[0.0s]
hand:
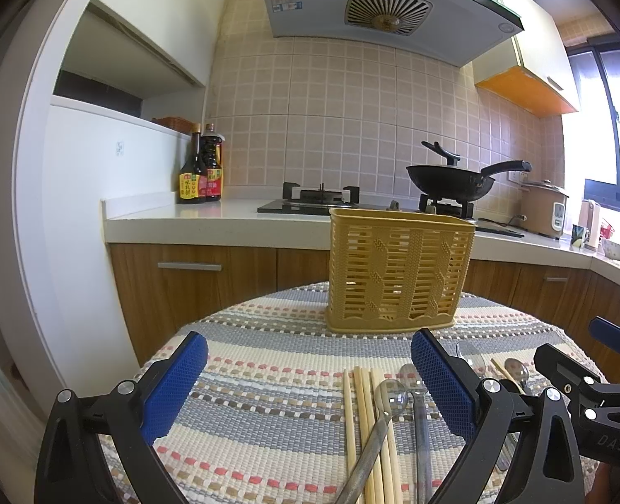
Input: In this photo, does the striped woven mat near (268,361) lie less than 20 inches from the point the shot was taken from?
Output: Yes
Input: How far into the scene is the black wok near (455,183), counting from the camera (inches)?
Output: 25.2
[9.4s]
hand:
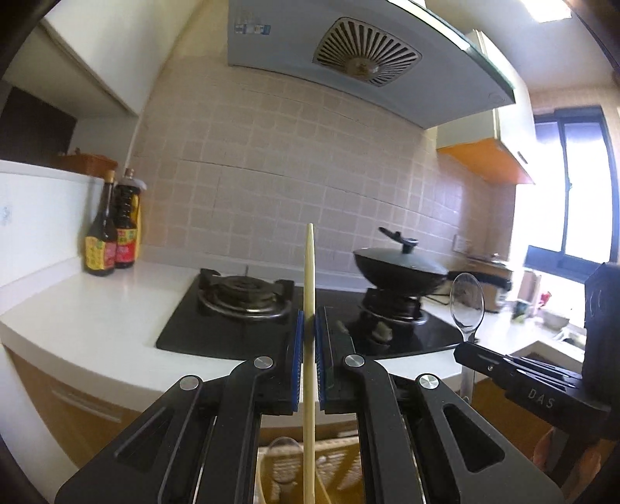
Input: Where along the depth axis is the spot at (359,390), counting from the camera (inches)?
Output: 2.8
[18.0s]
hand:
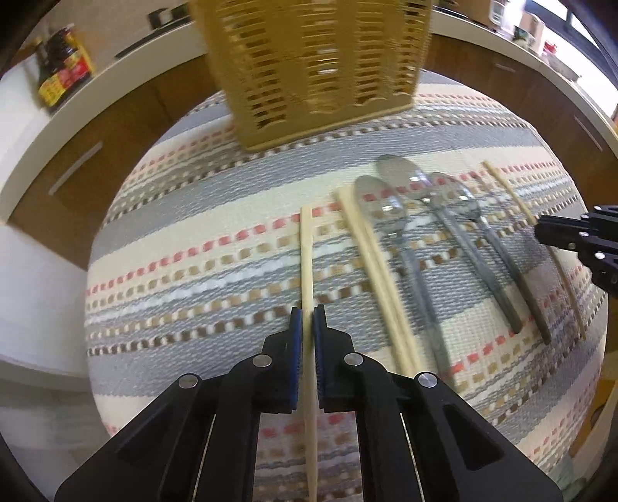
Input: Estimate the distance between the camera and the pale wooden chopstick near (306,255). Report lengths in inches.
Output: 5.7
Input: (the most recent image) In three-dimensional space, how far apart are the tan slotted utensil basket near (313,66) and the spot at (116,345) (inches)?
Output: 10.1
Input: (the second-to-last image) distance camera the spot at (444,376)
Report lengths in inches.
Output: 13.5
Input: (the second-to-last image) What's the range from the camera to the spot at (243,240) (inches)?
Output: 31.0
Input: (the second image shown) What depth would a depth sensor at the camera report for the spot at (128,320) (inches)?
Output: 12.4
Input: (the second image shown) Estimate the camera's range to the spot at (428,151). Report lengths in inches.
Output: 36.9
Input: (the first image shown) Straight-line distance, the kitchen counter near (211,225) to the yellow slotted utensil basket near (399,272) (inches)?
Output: 12.8
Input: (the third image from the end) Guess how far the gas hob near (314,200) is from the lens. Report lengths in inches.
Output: 27.9
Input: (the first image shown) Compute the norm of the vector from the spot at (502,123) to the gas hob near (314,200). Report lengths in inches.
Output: 44.8
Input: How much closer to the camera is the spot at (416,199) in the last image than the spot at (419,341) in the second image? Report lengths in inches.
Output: 12.7
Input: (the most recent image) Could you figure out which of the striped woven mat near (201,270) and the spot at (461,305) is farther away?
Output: striped woven mat near (201,270)
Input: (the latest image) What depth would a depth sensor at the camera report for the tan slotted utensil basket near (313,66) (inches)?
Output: 5.1
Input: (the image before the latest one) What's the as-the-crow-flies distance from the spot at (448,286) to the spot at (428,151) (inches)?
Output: 26.4
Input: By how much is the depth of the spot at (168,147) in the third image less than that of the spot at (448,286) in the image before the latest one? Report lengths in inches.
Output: 34.0
